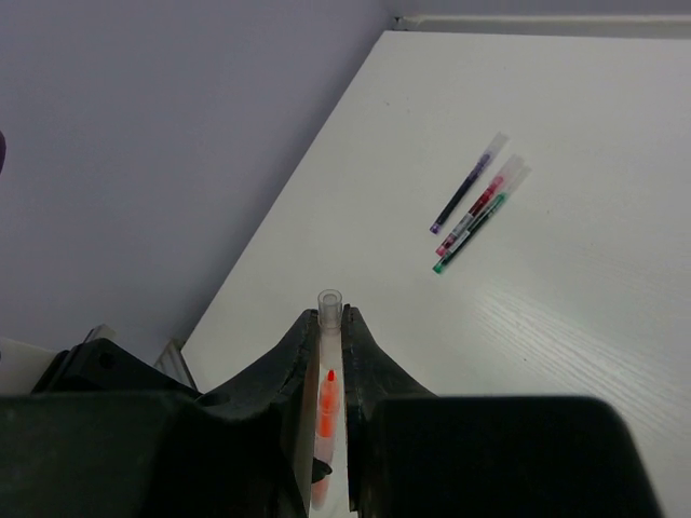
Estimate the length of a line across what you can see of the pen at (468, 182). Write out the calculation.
Actual span ≈ 14.1 cm
Edges: (431, 231), (504, 135)
Apparent span = √((504 − 431)² + (231 − 135)²) = 121 px
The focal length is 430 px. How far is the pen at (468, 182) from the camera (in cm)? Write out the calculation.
Depth = focal length × actual span / apparent span = 430 × 14.1 / 121 = 50.1 cm
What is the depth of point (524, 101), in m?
0.499
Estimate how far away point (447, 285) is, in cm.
47.4
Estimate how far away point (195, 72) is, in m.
0.640
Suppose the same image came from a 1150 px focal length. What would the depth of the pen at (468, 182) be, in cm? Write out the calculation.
Depth = focal length × actual span / apparent span = 1150 × 14.1 / 121 = 134.0 cm
